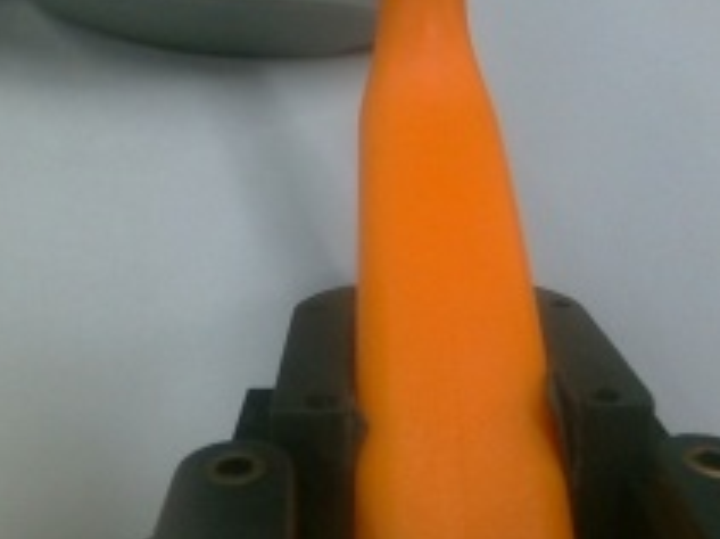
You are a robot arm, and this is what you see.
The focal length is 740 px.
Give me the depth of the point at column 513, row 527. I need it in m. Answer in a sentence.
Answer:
In camera coordinates, the point at column 513, row 527 has a depth of 0.070 metres.
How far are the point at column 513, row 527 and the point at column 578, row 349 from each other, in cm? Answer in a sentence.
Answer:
The real-world distance between the point at column 513, row 527 and the point at column 578, row 349 is approximately 2.5 centimetres.
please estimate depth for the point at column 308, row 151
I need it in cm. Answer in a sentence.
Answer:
In this image, the depth of the point at column 308, row 151 is roughly 21.0 centimetres.
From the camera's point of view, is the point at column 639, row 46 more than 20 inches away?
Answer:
No
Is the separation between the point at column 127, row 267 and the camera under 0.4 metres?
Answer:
Yes
